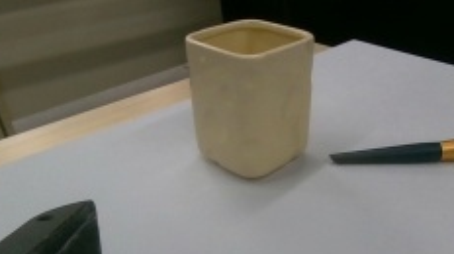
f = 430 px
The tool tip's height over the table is 133 millimetres.
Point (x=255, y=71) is 98 millimetres above the table.
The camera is 203 millimetres above the table.
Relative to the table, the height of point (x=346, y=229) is 0 millimetres.
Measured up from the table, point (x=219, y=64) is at 99 millimetres.
